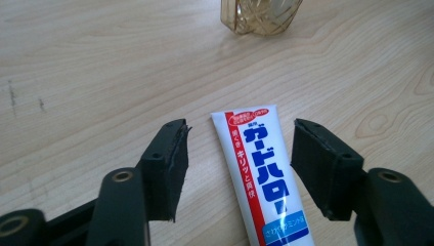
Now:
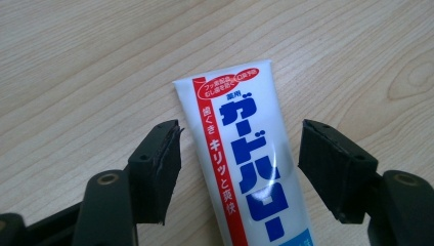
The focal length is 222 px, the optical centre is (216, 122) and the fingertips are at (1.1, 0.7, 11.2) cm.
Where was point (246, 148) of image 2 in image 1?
[261, 157]
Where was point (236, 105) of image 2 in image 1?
[254, 130]
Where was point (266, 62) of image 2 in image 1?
[273, 105]
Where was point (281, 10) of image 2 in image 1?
[283, 74]
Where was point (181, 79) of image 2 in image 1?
[216, 112]
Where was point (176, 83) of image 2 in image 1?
[213, 114]
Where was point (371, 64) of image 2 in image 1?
[343, 113]
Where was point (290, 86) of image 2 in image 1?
[289, 123]
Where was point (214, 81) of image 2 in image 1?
[239, 115]
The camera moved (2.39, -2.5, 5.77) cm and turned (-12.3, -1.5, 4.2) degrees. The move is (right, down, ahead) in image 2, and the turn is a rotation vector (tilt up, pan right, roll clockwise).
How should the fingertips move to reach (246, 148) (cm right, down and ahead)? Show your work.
Match in image 1: (261, 157)
Lens distortion: small
With the camera's turn undone = (261, 157) rotated by (12.3, 1.5, -4.2) degrees = (267, 106)
Disparity in y = 106 - 148 = -42 px
Pixels from centre = 106 - 122 = -16 px
Depth = (focal length * move down - pixels from centre * move ahead) / disparity = (222 * (-2.5) - (-16) * 5.77) / (-42) = (-555 - (-92.32)) / (-42) = -462.68 / (-42) = 11.0 cm
Right of the camera = (x - centre x) * depth / focal length = (246 - 216) * 11.0 / 222 = 1.5 cm
Down from the camera = (y - centre y) * depth / focal length = (148 - 122) * 11.0 / 222 = 1.3 cm
Offset = (right, down, depth) - fingertips = (1.5, 1.3, 11.0) - (1.1, 0.7, 11.2) = (0.4, 0.6, -0.2) cm
Between the fingers? yes
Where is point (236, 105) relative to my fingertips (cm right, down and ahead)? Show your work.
Match in image 1: (254, 130)
Lens distortion: small
With the camera's turn undone = (254, 130) rotated by (12.3, 1.5, -4.2) degrees = (259, 79)
Disparity in y = 79 - 105 = -26 px
Pixels from centre = 79 - 122 = -43 px
Depth = (focal length * move down - pixels from centre * move ahead) / disparity = (222 * (-2.5) - (-43) * 5.77) / (-26) = (-555 - (-248.11)) / (-26) = -306.89 / (-26) = 11.8 cm
Right of the camera = (x - centre x) * depth / focal length = (236 - 216) * 11.8 / 222 = 1.1 cm
Down from the camera = (y - centre y) * depth / focal length = (105 - 122) * 11.8 / 222 = -0.9 cm
Offset = (right, down, depth) - fingertips = (1.1, -0.9, 11.8) - (1.1, 0.7, 11.2) = (0.0, -1.6, 0.6) cm
Between the fingers? maybe
